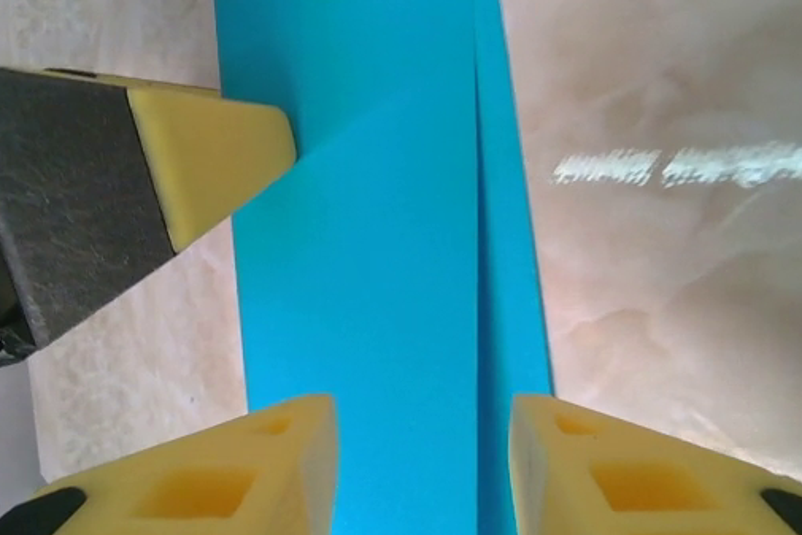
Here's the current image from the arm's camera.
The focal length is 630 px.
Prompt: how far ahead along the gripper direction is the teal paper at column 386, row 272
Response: about 6.7 cm

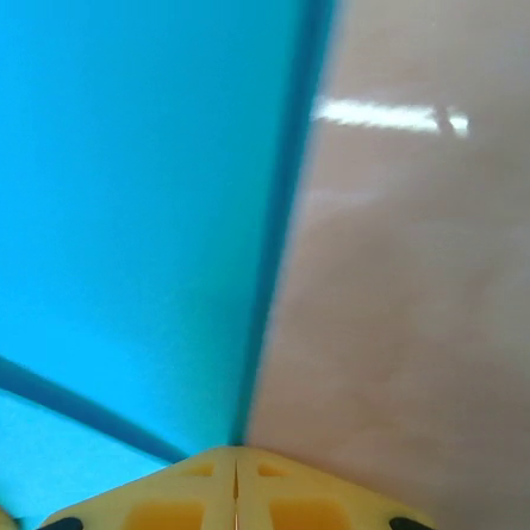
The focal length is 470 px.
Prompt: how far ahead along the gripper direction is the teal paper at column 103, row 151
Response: about 1.3 cm

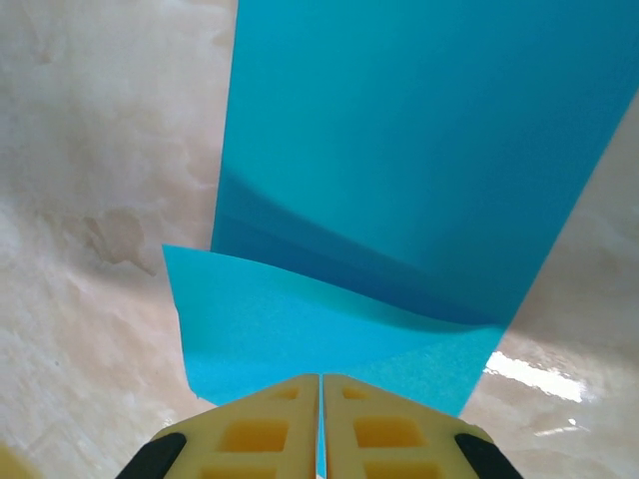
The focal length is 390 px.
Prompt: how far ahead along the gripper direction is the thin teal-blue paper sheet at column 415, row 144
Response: about 3.0 cm

